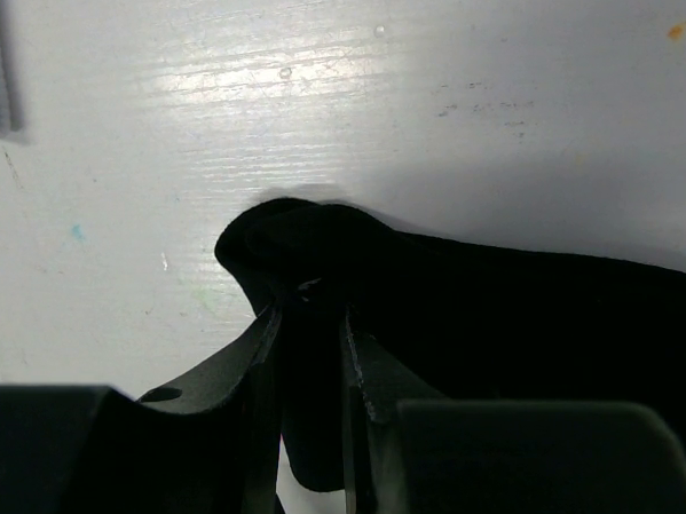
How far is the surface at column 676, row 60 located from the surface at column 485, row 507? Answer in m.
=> Just about 0.140 meters.
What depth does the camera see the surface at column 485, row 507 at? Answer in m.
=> Around 0.029 meters.
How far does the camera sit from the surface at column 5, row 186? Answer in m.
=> 0.174 meters from the camera.
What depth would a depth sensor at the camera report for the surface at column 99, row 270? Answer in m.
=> Estimated at 0.181 meters.
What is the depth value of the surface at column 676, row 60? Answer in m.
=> The depth is 0.121 meters.
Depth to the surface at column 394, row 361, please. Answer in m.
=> It's about 0.094 meters away.
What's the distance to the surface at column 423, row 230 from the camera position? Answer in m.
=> Approximately 0.151 meters.
